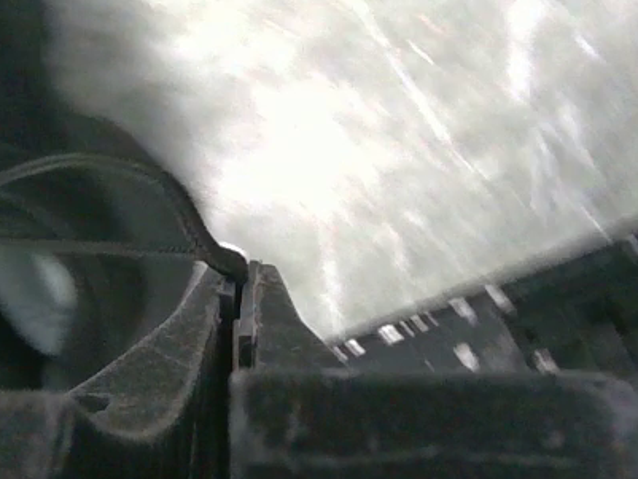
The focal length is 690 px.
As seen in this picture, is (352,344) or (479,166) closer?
(479,166)

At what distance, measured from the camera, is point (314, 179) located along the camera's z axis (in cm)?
32.5

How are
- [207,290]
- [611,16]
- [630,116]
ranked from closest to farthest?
[207,290] → [611,16] → [630,116]

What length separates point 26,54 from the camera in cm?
29.3

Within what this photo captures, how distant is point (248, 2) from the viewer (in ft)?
0.935

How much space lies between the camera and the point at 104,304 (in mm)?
317

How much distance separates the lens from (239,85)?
0.997ft

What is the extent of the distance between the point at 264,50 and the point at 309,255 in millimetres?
105

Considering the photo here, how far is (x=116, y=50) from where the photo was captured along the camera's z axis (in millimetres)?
300

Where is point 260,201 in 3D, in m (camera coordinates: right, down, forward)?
(-0.029, -0.019, 0.333)

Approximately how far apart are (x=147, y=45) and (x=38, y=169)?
0.075m

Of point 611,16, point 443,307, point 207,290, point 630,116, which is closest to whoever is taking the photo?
point 207,290

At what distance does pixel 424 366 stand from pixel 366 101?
141 millimetres

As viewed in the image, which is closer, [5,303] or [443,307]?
[5,303]

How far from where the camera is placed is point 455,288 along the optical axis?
1.144ft

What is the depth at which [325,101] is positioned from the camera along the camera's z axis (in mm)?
305

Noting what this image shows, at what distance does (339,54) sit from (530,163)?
98 mm

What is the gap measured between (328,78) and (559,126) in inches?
4.00

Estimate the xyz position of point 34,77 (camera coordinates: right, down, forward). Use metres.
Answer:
(-0.128, -0.073, 0.298)

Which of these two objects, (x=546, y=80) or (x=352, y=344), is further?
(x=352, y=344)

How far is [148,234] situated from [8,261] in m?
0.064

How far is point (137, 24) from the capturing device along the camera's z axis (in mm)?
294

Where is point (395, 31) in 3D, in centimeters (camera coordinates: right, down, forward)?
(3.1, -8.7, 28.6)
